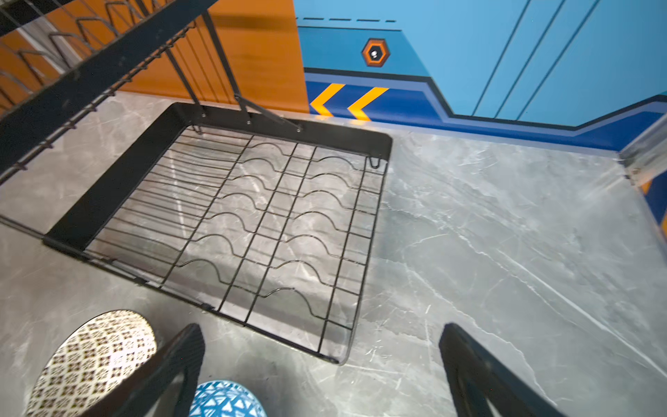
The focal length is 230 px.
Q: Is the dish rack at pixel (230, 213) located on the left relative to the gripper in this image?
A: Yes.
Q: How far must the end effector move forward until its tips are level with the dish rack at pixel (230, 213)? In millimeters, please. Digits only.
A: 267
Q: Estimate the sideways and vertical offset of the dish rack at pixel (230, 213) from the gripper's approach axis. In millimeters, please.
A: 148 left / 97 down
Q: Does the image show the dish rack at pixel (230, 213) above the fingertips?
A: Yes.
